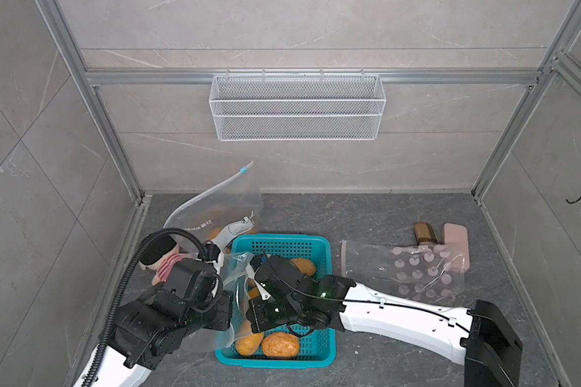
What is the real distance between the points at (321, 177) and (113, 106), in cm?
66.0
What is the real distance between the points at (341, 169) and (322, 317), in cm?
72.2
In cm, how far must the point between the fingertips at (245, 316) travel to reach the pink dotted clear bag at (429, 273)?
50.2
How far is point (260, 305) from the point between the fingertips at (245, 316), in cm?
10.3
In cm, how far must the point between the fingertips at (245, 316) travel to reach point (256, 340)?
11.0
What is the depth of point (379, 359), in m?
0.876
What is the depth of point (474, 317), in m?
0.477
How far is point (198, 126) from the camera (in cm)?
106.2
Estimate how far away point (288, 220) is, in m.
1.163
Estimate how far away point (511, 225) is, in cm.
113.0
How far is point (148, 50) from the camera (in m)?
0.894
